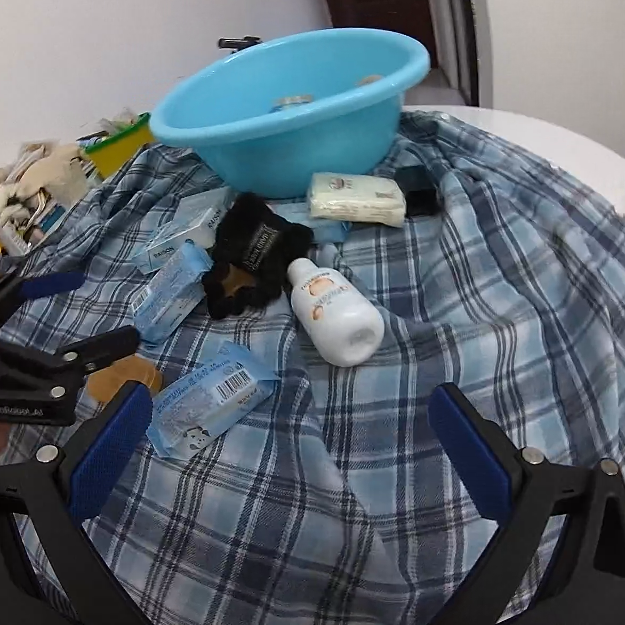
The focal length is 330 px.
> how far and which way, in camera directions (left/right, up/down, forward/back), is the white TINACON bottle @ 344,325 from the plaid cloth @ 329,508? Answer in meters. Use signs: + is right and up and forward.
+0.009, +0.083, +0.039
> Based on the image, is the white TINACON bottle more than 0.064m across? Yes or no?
no
